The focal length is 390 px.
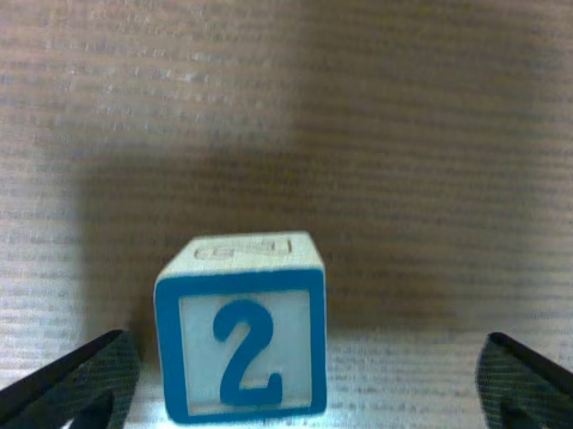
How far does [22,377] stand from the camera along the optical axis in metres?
0.099

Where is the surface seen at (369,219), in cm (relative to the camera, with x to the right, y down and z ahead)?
(2.1, 0.1, 9.7)

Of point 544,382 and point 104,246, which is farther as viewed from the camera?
point 104,246

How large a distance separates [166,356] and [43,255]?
49 mm

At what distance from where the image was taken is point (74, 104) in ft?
0.297

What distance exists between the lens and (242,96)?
0.092m

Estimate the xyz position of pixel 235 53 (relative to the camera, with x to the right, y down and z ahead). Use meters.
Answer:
(-0.012, -0.037, 0.090)

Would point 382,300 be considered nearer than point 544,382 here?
No

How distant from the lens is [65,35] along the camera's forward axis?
8.8 centimetres

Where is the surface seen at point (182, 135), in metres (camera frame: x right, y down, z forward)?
(-0.024, -0.019, 0.093)

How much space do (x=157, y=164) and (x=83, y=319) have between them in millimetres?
43

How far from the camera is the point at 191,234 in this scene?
3.78 inches

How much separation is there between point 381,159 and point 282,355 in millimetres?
53

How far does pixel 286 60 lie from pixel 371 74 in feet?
0.067

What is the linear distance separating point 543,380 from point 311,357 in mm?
43

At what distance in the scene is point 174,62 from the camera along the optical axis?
90 millimetres

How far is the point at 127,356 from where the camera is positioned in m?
0.095

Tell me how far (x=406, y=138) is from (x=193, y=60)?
0.177 feet

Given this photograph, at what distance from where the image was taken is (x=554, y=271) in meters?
0.102

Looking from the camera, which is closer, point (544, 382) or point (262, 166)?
point (544, 382)

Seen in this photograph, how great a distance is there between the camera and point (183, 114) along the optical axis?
0.092 meters
